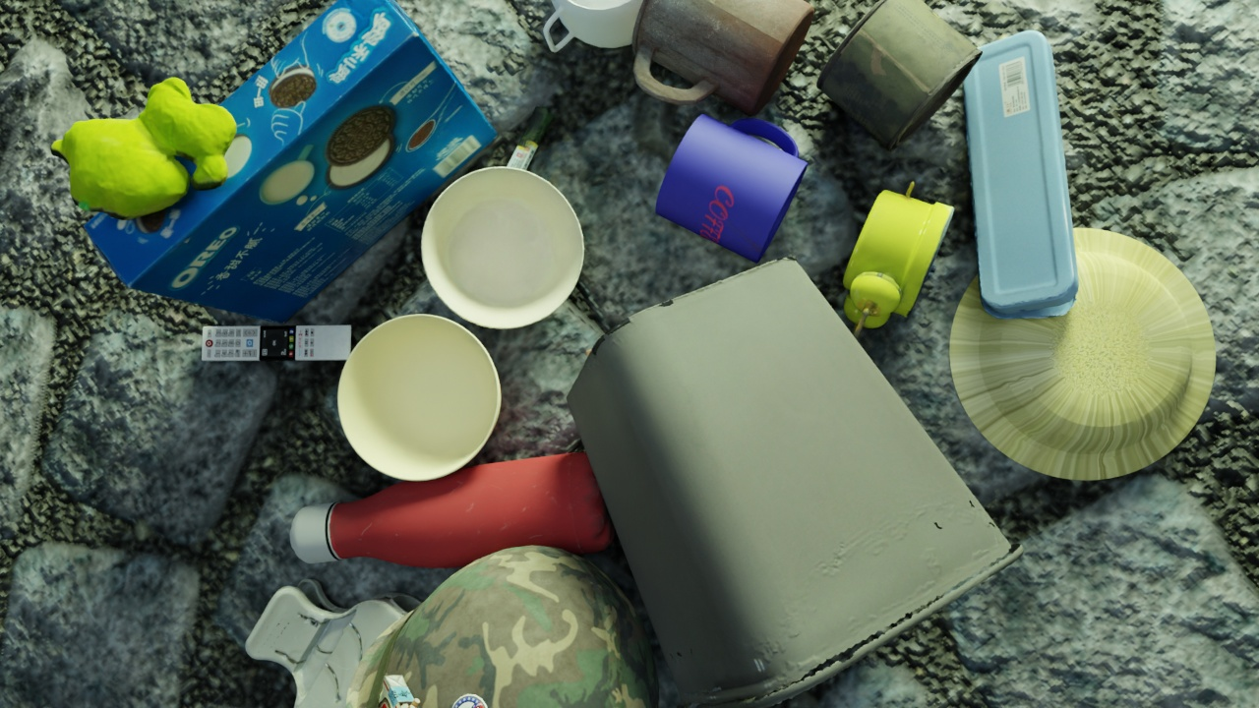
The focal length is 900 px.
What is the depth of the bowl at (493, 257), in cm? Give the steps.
Edges: (421, 247), (585, 247)
True size across the line of sight ≈ 12.2 cm
Size in pixels = 585 - 421 = 164 px
Distance = focal length × true size / size in pixels = 900 × 12.2 / 164 = 67.0 cm
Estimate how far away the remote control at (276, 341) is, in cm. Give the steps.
Edges: (202, 343), (350, 343)
True size across the line of sight ≈ 11.9 cm
Size in pixels = 350 - 202 = 148 px
Distance = focal length × true size / size in pixels = 900 × 11.9 / 148 = 72.4 cm
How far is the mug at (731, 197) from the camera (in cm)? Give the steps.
Edges: (763, 120), (704, 238)
True size across the line of sight ≈ 9.7 cm
Size in pixels = √((763 - 704)² + (238 - 120)²) = 132 px
Distance = focal length × true size / size in pixels = 900 × 9.7 / 132 = 66.1 cm
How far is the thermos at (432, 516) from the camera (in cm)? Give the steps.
Edges: (290, 536), (604, 501)
True size across the line of sight ≈ 23.3 cm
Size in pixels = √((604 - 290)² + (536 - 501)²) = 316 px
Distance = focal length × true size / size in pixels = 900 × 23.3 / 316 = 66.4 cm
